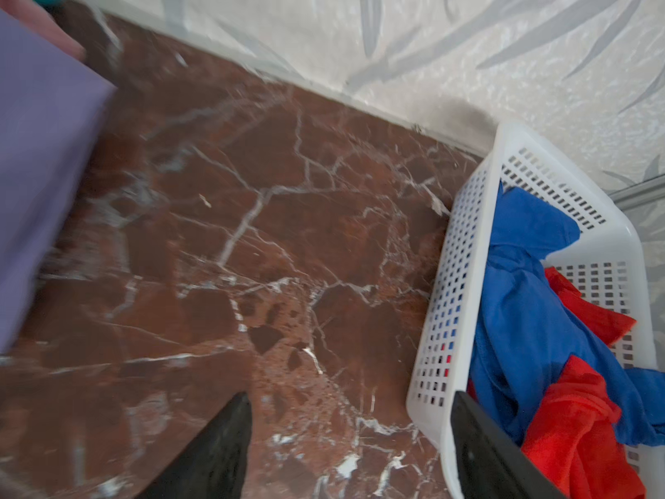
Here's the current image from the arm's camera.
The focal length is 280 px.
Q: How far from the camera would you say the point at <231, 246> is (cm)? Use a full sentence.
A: The distance between the lens and the point at <231, 246> is 26.3 centimetres.
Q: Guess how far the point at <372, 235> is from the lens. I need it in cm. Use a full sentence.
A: From where the picture was taken, the point at <372, 235> is about 32.1 centimetres away.
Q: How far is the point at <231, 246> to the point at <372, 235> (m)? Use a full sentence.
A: distance from the point at <231, 246> to the point at <372, 235> is roughly 0.152 metres
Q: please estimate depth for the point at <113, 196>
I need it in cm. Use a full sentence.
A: The camera sees the point at <113, 196> at a depth of 23.9 centimetres.
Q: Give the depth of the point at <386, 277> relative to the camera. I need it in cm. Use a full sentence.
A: In camera coordinates, the point at <386, 277> has a depth of 31.4 centimetres.
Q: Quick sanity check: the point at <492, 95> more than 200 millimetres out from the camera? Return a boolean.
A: True
